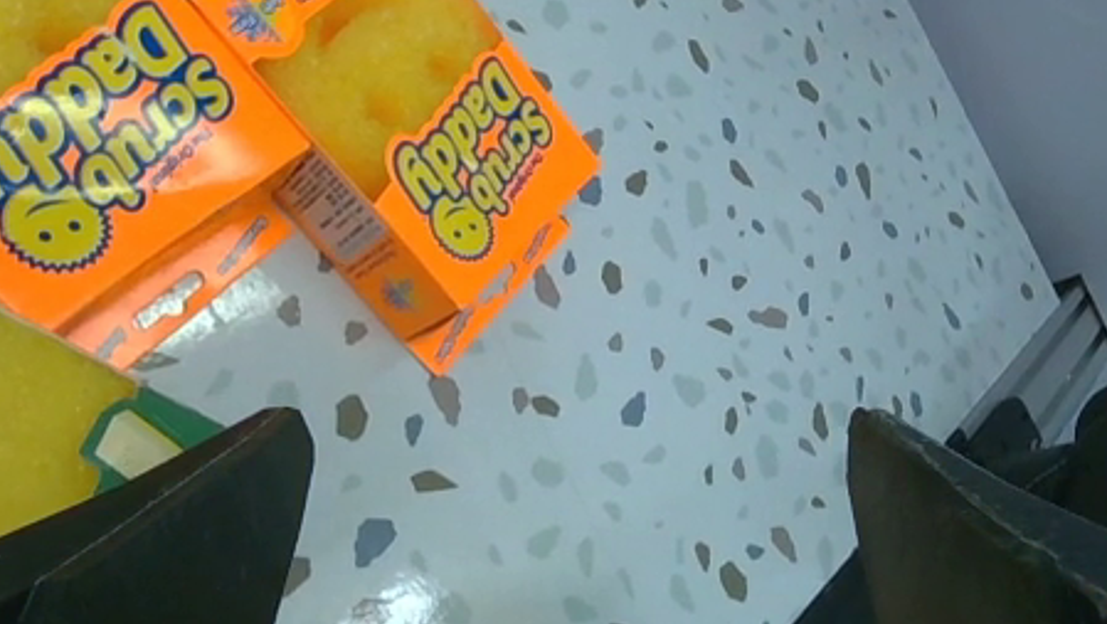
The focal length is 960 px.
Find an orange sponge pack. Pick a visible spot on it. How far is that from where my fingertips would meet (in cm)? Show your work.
Where the fingertips would meet: at (574, 426), depth: about 14.8 cm
Orange sponge pack: at (440, 178), depth: about 33.7 cm
Ahead = object depth - fingertip depth = 33.7 - 14.8 = 18.9 cm
Right of the fingertips: about -5.7 cm
Down from the fingertips: about -5.5 cm
Straight-line distance = sqrt(ahead^2 + right^2 + down^2) = sqrt(18.9^2 + (-5.7)^2 + (-5.5)^2) = 20.5 cm
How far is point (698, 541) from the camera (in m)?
0.418
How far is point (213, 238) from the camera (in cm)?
31.7
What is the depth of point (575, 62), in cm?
46.8
